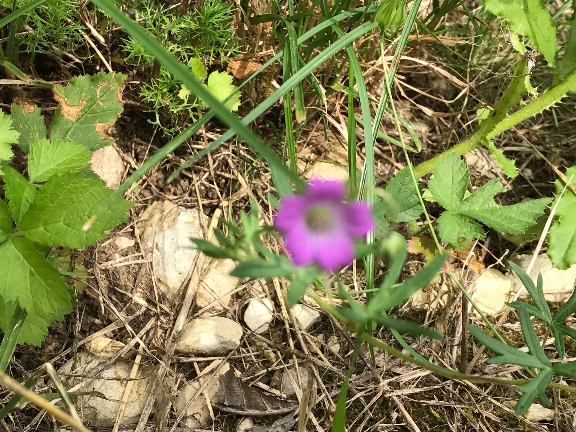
Input: For a two-finger grasp, how wide is the white rock located at (170, 243)?
Output: 0.019 metres
Input: For a two-finger grasp, how wide is the narrow green leaf located at (264, 268)?
Output: 0.004 metres
Input: For a two-finger grasp, how wide is the purple flower located at (322, 224)?
Output: 0.019 metres
Input: Distance from camera: which is greater, the narrow green leaf located at (264, 268) or the white rock located at (170, 243)?
Output: The white rock
